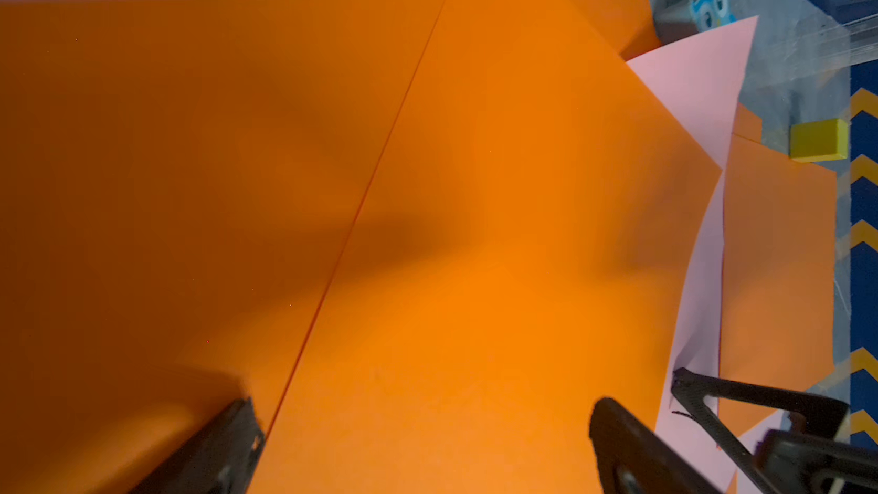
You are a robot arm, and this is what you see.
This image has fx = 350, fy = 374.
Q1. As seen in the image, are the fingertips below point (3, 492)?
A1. no

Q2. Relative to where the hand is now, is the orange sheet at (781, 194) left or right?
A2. right

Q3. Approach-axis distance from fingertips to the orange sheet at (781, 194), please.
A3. 22.3 cm

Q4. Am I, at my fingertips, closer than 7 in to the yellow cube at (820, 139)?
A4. no

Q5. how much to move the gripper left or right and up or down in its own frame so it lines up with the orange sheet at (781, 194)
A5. 31.3 cm right and 3.4 cm down

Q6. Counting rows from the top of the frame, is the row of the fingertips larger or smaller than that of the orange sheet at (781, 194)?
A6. larger

